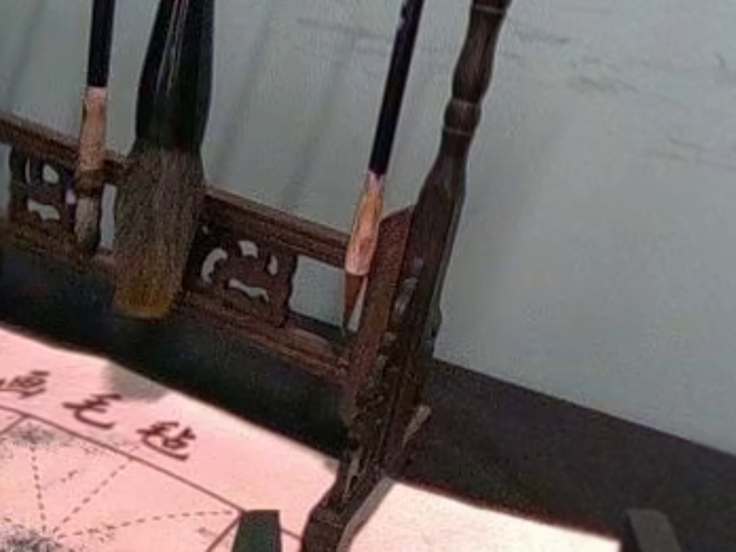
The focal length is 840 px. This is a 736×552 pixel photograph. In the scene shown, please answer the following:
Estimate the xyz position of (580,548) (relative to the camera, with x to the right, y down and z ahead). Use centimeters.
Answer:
(8.4, 10.8, 32.4)

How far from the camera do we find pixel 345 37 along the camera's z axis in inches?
16.54

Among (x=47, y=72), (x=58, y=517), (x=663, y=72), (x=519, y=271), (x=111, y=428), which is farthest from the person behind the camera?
(x=47, y=72)

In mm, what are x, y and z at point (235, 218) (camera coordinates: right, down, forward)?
(-50, -22, 322)

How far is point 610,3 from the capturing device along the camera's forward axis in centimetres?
37.5

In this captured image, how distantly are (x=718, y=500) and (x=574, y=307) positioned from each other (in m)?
0.114

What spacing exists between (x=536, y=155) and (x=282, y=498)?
0.202 meters

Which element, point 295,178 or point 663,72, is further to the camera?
point 295,178

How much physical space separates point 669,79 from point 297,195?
0.200m

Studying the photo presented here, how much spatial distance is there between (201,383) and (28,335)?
88 mm

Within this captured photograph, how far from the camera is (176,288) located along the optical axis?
329mm

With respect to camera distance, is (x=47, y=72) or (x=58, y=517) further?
(x=47, y=72)

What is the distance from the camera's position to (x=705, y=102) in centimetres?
37.3

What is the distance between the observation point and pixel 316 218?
0.456 m

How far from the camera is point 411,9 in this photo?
261mm

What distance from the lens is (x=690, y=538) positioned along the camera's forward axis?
346 mm

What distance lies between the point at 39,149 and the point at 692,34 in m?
0.288

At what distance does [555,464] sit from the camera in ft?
1.247

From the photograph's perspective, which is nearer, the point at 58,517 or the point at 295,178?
the point at 58,517

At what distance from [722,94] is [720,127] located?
1.5 centimetres

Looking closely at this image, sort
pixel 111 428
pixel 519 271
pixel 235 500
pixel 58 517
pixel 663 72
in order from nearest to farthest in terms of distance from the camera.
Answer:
pixel 58 517, pixel 235 500, pixel 111 428, pixel 663 72, pixel 519 271

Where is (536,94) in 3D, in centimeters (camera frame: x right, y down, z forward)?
(8.1, -8.8, 39.8)

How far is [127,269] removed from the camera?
31.7 cm
